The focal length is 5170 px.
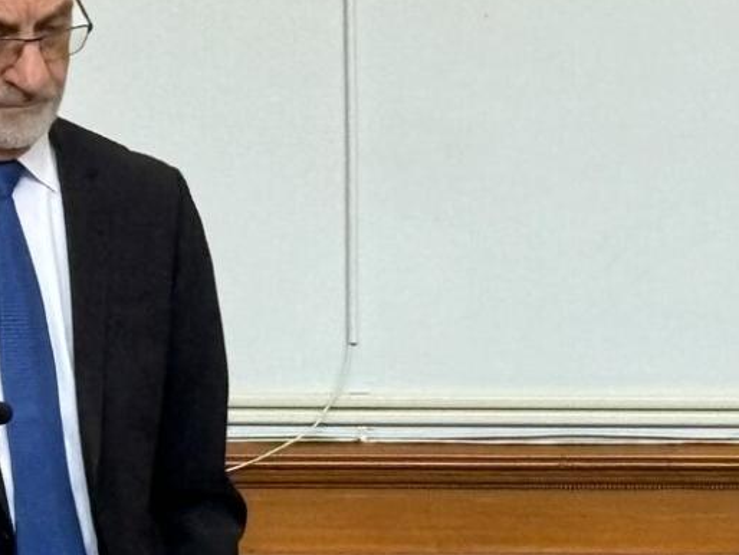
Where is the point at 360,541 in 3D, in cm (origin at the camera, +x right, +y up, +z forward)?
(-2, -45, 872)

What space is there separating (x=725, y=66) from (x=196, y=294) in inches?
106

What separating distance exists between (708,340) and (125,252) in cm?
283

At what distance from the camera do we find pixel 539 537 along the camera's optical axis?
28.7 feet

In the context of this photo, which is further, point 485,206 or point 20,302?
point 485,206

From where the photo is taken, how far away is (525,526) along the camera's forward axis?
28.7ft

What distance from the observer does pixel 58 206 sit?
6.17 metres

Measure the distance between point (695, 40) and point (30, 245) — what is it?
2877 mm

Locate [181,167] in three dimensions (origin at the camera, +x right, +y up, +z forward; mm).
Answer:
(-319, 187, 8796)

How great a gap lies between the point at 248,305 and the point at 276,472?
0.31 m

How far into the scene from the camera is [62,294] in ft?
20.0

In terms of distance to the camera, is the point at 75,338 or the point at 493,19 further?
the point at 493,19

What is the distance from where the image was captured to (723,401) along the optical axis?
28.8ft

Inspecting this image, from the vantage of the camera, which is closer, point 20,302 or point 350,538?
point 20,302

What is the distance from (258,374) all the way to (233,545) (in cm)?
255

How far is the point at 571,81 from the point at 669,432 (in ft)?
2.04

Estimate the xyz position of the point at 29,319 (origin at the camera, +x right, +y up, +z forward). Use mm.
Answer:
(-393, -49, 5971)

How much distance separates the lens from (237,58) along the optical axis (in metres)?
8.79

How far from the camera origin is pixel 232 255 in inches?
347

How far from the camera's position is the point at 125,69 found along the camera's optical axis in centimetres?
880

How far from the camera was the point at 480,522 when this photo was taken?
874 centimetres
